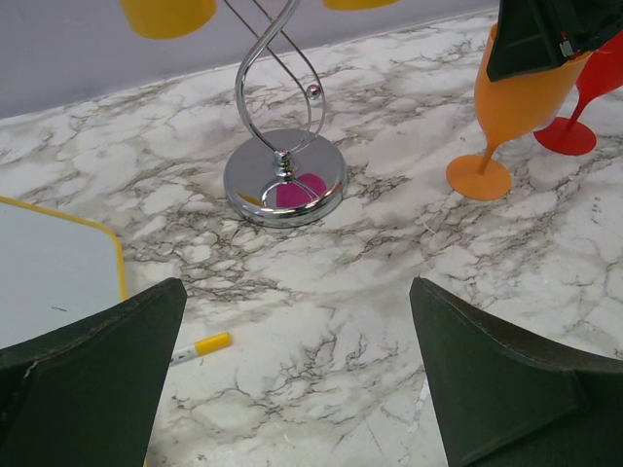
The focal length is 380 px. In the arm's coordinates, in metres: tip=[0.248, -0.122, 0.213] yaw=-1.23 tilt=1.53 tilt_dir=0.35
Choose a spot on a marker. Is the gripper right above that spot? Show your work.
Marker: pixel (201, 347)
Spot straight below the gripper: (314, 412)
Offset right in the picture: about -0.101 m
Offset up in the picture: about 0.052 m
Picture right, in the arm's axes = (cos(yaw), sin(yaw)) = (cos(-1.23), sin(-1.23)) = (0.334, -0.942)
Picture up, in the arm's axes = (-sin(yaw), cos(yaw)) = (0.942, 0.334)
Move = offset right * picture right + offset up * picture up = -0.101 * (0.334, -0.942) + 0.052 * (0.942, 0.334) = (0.015, 0.113) m
Goal = tip + move = (0.248, -0.122) + (0.015, 0.113) = (0.263, -0.009) m
Distance to move = sqrt(0.015^2 + 0.113^2) = 0.114 m
Lined up (within 0.02 m)? 0.114 >= 0.02, so no
